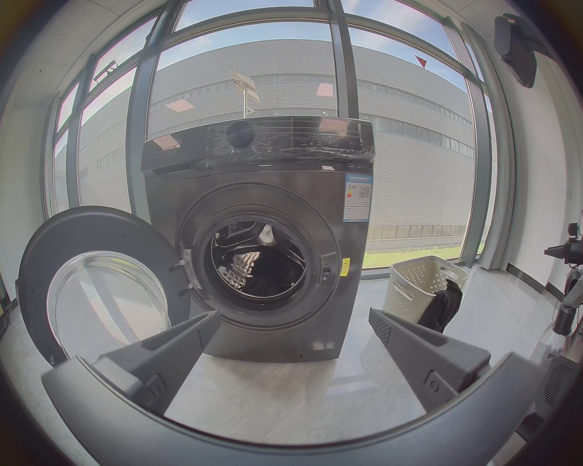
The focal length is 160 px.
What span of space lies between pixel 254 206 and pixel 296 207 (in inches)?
3.84

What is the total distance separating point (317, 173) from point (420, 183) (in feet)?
3.74

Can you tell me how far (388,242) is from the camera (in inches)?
43.96

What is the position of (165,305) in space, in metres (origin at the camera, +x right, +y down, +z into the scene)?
(-0.325, 0.187, 0.317)

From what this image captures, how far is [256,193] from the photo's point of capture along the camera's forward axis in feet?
1.13

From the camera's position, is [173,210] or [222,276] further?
[222,276]

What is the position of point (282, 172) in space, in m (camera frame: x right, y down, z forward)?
(-0.019, -0.129, 0.324)

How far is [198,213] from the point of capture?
0.36 m

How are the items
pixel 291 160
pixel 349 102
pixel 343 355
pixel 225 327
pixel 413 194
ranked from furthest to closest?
pixel 413 194 → pixel 349 102 → pixel 343 355 → pixel 225 327 → pixel 291 160

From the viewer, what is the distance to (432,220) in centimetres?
105.4

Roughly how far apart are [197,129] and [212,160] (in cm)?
9.3

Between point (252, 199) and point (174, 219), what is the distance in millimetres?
222

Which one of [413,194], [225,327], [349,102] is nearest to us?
[225,327]

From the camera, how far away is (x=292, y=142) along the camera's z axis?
30.1cm

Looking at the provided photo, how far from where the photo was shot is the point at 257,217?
0.36 meters

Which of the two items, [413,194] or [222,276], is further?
[413,194]

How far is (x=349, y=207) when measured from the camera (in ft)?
1.15

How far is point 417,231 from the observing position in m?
1.09

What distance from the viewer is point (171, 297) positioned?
1.103ft

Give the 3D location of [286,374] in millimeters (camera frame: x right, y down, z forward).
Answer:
(-19, 573, 503)

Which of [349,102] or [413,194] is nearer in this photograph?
[349,102]

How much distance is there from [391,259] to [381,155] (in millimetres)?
818

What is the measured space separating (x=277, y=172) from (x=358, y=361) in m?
0.79
